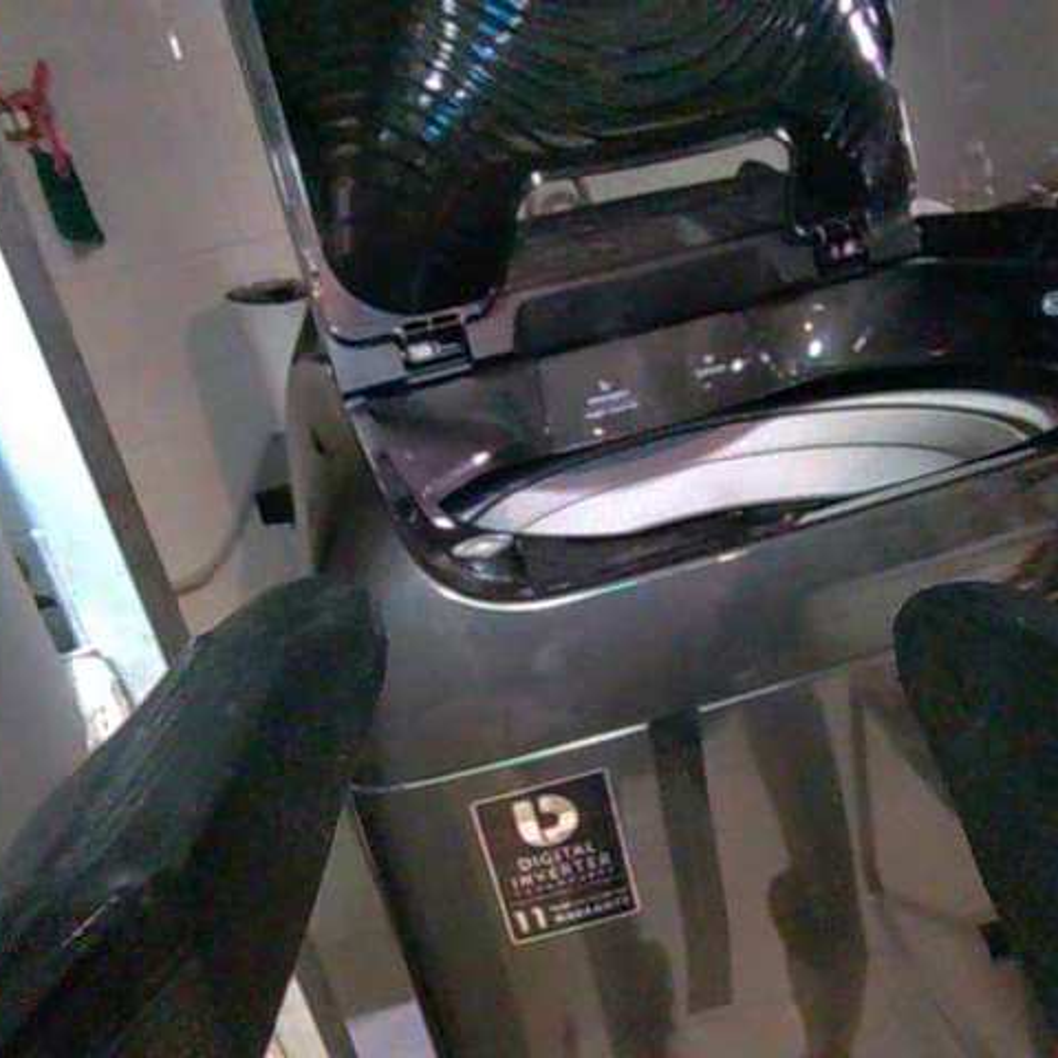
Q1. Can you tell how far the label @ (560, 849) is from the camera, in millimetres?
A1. 333 mm

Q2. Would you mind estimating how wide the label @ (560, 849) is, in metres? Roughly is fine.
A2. 0.05 m

